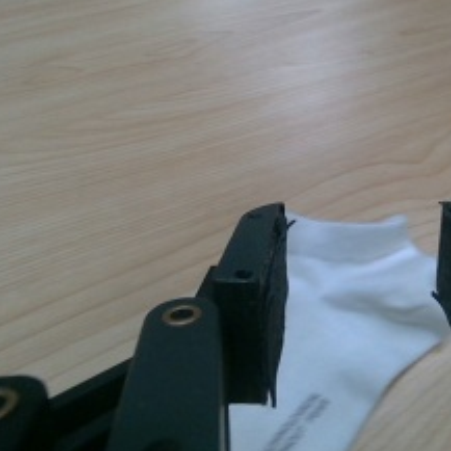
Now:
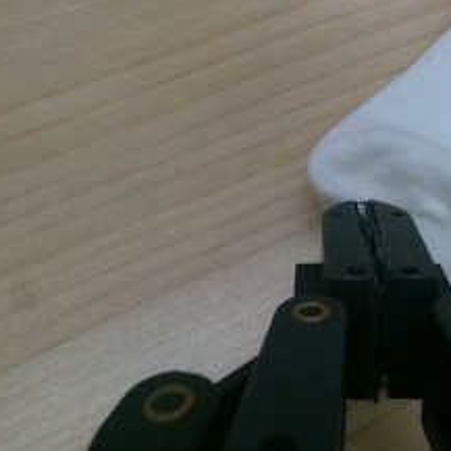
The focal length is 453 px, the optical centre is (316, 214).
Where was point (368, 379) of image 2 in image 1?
on the gripper
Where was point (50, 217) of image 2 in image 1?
out of view
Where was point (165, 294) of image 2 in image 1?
out of view
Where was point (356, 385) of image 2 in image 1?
on the gripper
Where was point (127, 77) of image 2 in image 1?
out of view
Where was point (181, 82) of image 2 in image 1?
out of view
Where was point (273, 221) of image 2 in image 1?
out of view
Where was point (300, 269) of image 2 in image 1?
on the gripper
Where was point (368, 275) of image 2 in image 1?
on the gripper
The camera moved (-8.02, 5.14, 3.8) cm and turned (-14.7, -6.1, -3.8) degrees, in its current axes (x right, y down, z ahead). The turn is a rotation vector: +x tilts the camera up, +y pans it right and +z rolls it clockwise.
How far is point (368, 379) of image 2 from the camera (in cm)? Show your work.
In image 1: it moves with the camera, so can't triangulate
Depth by eye ≈ 7.8 cm
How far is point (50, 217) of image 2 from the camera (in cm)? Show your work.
In image 1: out of view, so can't triangulate
Depth by eye ≈ 12.3 cm
